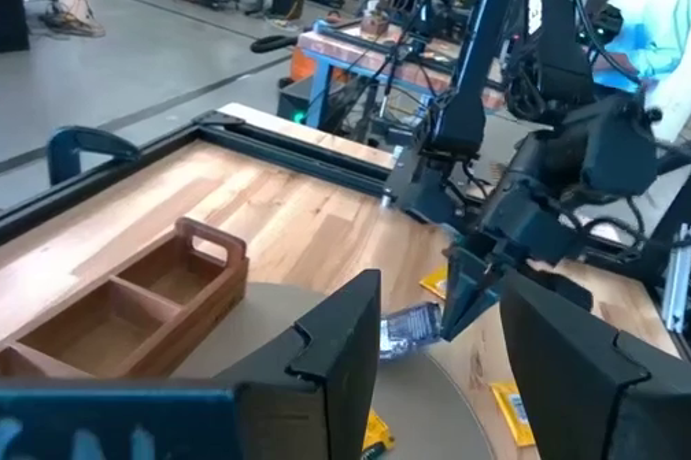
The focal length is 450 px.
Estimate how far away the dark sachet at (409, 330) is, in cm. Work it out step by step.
Physical span ≈ 3.7 cm
Endpoints: (402, 309), (415, 348)
Span in the image = √((415 − 402)² + (348 − 309)²) = 41 px
Depth = focal length × physical span / span in the image = 450 × 3.7 / 41 = 40.6 cm
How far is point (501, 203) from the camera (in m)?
0.374
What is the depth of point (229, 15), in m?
4.819
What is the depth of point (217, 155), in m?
0.682
